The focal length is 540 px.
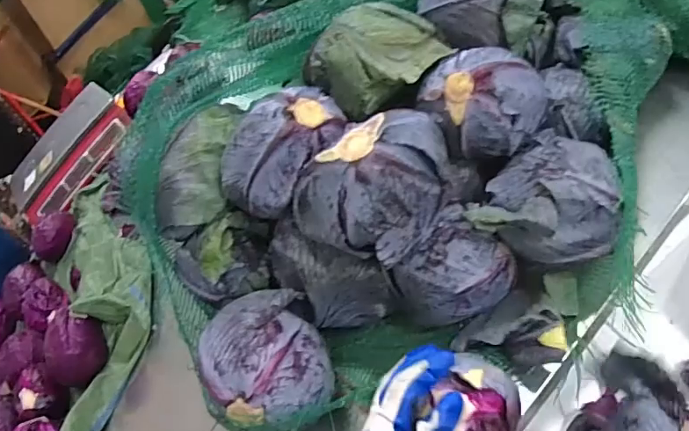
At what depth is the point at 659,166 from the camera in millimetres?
583

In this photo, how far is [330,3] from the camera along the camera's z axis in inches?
25.37

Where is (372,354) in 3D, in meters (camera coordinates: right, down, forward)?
(0.028, 0.146, 0.563)

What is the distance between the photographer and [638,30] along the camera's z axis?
576 millimetres

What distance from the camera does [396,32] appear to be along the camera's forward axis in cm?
56.1

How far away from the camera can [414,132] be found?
1.508 ft

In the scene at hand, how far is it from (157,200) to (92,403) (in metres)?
0.331

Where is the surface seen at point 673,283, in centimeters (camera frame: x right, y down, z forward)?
(59.4, 10.8, 84.7)

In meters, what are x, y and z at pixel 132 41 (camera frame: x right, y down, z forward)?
(-1.297, -1.043, 2.882)

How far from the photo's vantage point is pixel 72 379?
694 mm

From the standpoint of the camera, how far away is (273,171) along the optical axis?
1.713 feet

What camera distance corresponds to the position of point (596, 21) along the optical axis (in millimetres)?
555

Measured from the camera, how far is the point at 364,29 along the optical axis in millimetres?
558
